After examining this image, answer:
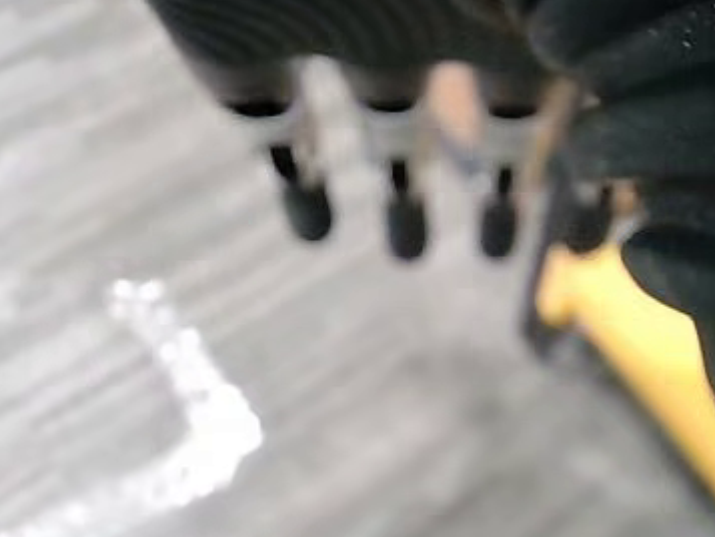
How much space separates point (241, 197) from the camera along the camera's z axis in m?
0.773

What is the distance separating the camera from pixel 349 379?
0.638 metres

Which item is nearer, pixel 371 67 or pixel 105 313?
pixel 371 67

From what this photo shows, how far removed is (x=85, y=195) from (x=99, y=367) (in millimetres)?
231

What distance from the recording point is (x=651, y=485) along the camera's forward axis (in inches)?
21.62

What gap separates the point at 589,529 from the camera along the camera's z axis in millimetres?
535

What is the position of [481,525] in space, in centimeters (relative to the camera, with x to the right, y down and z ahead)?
(12.0, 24.8, 54.8)

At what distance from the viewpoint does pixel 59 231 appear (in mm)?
773

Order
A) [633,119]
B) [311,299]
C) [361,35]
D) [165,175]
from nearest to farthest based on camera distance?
[633,119]
[361,35]
[311,299]
[165,175]

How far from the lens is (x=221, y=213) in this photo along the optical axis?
76.4 cm

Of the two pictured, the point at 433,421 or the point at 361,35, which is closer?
the point at 361,35

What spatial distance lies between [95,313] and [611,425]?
22.59 inches

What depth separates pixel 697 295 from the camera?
0.212 ft

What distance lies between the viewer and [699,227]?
0.065 metres

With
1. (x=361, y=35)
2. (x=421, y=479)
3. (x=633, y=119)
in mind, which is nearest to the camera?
(x=633, y=119)

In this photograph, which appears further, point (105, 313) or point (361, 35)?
point (105, 313)

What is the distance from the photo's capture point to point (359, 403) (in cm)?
62.3

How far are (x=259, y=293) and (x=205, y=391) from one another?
0.126 meters

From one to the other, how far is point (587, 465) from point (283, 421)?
0.315 m

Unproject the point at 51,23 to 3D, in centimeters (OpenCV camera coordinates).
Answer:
(-41.1, -32.4, 95.0)

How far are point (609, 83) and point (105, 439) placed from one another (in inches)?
26.11

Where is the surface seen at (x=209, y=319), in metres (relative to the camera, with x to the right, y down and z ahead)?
(-0.162, 0.059, 0.694)

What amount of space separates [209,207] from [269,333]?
0.186 m
